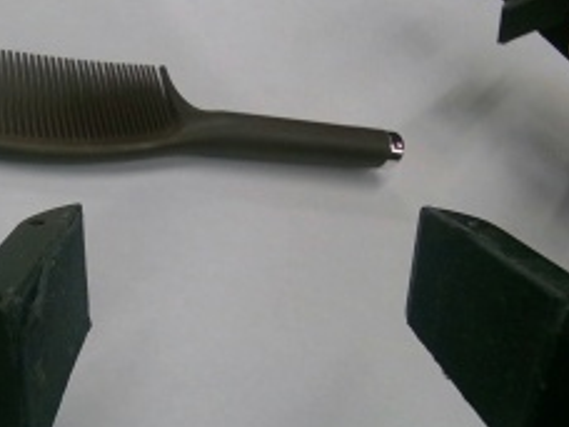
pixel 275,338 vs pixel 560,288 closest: Pixel 560,288
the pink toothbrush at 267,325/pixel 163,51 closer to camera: No pink toothbrush in this image
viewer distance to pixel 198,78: 249 mm
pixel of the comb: 91,108
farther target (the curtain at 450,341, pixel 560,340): Not in view
